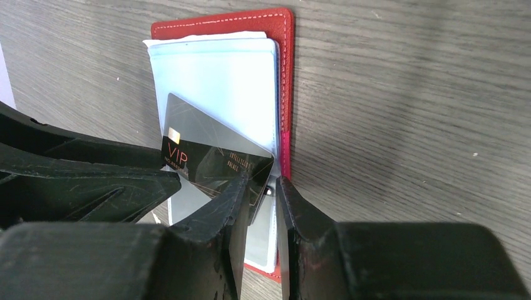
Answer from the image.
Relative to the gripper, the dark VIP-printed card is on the left.
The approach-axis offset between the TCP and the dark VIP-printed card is 2.2 cm.
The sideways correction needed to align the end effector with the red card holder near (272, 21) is 0.5 cm to the right.
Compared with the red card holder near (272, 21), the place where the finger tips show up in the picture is lower.
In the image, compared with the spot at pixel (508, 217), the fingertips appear higher.
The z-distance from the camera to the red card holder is 12.9 cm.
